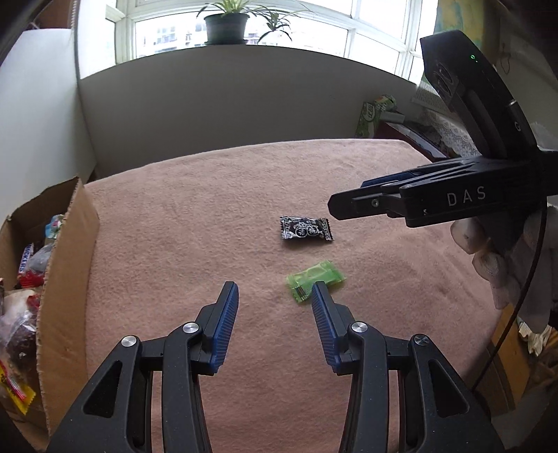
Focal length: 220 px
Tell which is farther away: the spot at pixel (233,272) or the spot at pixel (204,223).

the spot at pixel (204,223)

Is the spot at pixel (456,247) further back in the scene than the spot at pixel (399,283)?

yes

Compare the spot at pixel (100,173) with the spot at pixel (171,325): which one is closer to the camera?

the spot at pixel (171,325)

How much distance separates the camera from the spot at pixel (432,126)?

87.8 centimeters

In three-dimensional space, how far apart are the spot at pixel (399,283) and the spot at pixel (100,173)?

88.4 centimeters

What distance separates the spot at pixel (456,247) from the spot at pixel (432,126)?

114.1 centimeters

